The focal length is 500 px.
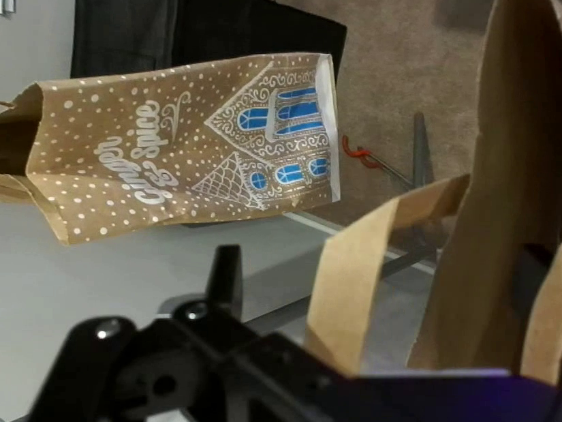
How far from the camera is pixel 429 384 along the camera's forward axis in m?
0.09

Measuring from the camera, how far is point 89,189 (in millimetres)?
387

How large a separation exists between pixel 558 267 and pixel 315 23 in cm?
162.0

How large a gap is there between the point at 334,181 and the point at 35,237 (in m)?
1.04

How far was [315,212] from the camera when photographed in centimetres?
189.4

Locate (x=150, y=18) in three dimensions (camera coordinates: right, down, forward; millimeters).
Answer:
(-347, -514, 1343)

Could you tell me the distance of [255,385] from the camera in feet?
0.29

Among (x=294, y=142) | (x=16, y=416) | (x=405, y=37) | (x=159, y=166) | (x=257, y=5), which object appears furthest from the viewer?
(x=405, y=37)

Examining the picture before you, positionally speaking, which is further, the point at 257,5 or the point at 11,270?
the point at 257,5

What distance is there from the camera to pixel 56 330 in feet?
3.11

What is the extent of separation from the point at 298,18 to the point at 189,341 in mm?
1583

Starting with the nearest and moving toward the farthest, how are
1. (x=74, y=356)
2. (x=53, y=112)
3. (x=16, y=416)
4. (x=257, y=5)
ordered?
(x=74, y=356) → (x=53, y=112) → (x=16, y=416) → (x=257, y=5)

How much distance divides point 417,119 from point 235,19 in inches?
25.53

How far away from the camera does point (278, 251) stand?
1523 mm

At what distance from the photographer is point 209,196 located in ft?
1.50

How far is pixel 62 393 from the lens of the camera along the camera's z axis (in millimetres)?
89

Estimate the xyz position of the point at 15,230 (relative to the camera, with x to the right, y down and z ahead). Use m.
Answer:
(-0.724, 0.052, 1.371)

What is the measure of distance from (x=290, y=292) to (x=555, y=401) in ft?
3.89

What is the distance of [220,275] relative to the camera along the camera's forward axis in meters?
0.14

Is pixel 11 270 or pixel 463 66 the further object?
pixel 463 66

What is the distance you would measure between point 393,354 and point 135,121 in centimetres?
81.0

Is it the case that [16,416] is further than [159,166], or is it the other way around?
[16,416]

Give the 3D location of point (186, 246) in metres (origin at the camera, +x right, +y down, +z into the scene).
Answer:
(-0.271, 0.102, 1.440)
